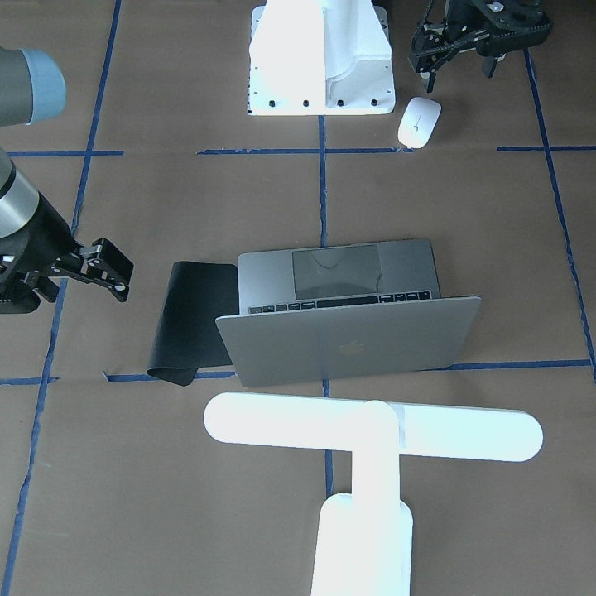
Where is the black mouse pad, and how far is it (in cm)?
(188, 338), 83.8 cm
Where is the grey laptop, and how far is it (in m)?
(306, 316), 0.651 m
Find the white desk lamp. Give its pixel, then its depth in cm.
(363, 543), 42.3 cm
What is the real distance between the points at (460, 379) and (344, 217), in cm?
32.6
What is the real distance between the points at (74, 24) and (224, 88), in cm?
32.9
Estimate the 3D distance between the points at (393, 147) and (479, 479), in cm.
57.2
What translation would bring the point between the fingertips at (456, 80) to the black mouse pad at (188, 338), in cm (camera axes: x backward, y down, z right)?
-4.6, 36.1, -38.6
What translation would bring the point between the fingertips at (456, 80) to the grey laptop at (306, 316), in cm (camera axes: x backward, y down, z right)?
14.1, 32.4, -19.3
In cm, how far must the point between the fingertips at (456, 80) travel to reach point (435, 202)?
22.3
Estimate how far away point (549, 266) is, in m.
0.922
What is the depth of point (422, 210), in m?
0.959
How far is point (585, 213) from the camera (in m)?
0.969
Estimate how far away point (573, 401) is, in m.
0.838
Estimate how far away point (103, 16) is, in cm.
110.5
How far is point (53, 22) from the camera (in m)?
1.092
